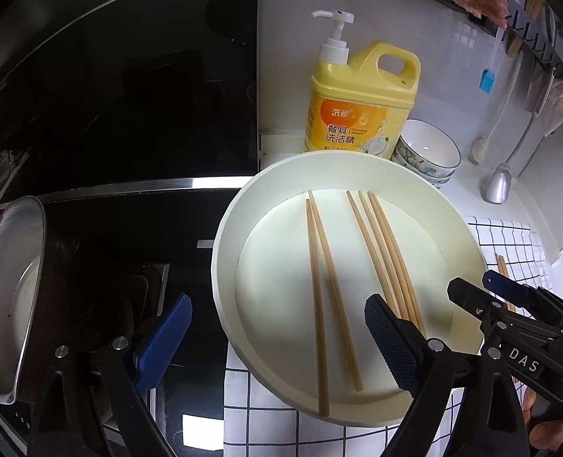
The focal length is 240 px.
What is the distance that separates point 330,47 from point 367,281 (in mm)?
259

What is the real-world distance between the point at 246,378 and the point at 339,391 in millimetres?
87

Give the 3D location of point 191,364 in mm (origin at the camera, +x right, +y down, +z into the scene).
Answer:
(-90, 135, 193)

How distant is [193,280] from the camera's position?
0.250 m

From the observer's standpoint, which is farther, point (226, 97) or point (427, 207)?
point (427, 207)

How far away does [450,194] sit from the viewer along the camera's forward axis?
0.373m

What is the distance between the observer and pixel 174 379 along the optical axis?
180 millimetres

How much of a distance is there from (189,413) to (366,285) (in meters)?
0.225

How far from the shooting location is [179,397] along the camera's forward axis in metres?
0.169

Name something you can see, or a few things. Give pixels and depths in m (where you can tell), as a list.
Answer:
- black stove (126, 225): 0.289 m
- metal pan (7, 293)
- cream round plate (226, 243): 0.203 m

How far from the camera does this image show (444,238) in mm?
253

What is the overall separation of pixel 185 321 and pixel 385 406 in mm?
179

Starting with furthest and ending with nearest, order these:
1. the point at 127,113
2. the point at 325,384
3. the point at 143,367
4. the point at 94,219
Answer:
the point at 94,219
the point at 127,113
the point at 325,384
the point at 143,367

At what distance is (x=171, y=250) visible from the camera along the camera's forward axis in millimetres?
270

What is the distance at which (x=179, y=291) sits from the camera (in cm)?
24.0

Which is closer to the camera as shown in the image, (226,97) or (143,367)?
(143,367)

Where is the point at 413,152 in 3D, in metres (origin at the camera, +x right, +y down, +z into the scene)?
(0.185, -0.107, 0.278)

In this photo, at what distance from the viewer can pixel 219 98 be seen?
0.236m
